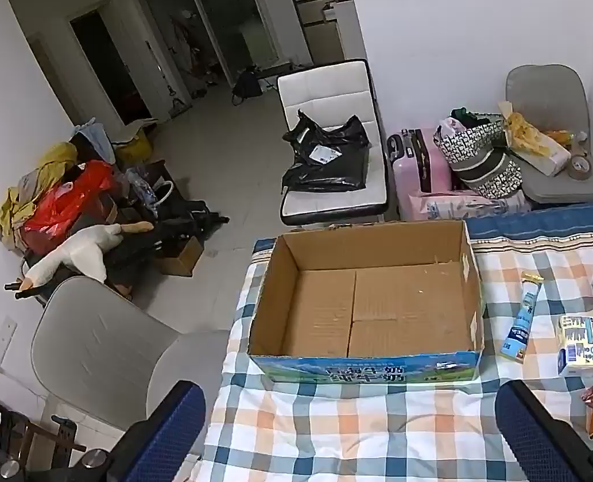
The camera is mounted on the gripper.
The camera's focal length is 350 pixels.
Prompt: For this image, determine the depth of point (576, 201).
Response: 1.00 m

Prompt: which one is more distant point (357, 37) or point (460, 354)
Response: point (357, 37)

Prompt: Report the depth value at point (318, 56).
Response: 3.80 m

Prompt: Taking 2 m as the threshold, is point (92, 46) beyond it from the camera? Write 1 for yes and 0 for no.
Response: 1

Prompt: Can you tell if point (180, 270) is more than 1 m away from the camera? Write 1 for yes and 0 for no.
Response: 1

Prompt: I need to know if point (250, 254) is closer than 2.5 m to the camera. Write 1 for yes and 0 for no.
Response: 1

